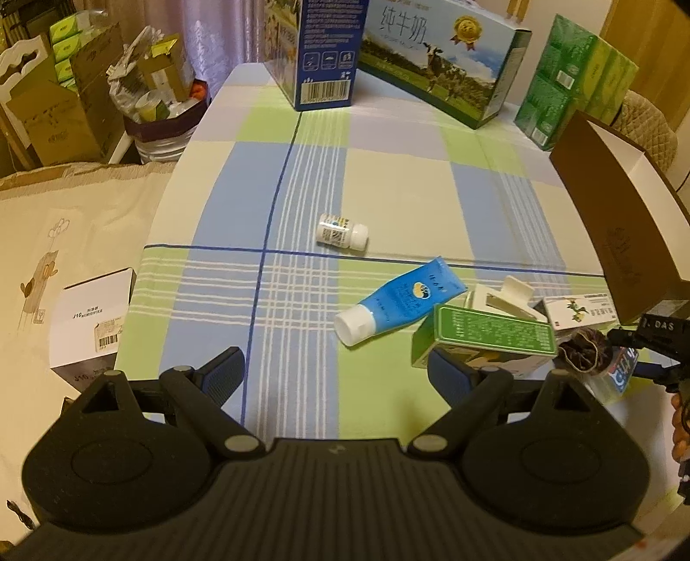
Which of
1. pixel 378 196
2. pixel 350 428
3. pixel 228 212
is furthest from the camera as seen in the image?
pixel 378 196

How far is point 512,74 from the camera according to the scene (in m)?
0.427

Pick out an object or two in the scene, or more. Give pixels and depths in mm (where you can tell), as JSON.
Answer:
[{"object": "full bin", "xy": [164, 117], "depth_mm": 779}, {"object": "green carton", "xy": [487, 341], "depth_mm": 219}, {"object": "blue tube", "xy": [397, 302], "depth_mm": 277}, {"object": "dark pouch", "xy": [582, 350], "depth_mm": 245}, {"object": "white pill bottle", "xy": [343, 233], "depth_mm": 297}, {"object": "case", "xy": [623, 367]}]

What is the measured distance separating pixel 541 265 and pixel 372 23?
0.499m

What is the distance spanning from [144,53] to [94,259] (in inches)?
24.86

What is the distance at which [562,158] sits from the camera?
441 millimetres

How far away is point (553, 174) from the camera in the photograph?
17.89 inches

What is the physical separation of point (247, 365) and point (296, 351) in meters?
0.041

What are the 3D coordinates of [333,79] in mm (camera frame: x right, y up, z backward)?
(-7, 285, -407)

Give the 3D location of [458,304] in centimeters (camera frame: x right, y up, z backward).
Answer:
(11.8, -2.8, -30.0)

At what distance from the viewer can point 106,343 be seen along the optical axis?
11.72 inches

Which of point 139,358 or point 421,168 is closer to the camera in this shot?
point 139,358

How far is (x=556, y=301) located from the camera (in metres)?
0.282

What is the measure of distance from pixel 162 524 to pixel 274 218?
1.023 feet

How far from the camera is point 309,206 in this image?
34.2 centimetres

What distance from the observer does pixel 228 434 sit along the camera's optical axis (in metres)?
0.063

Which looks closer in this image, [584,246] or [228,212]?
[228,212]

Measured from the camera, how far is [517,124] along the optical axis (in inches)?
20.63
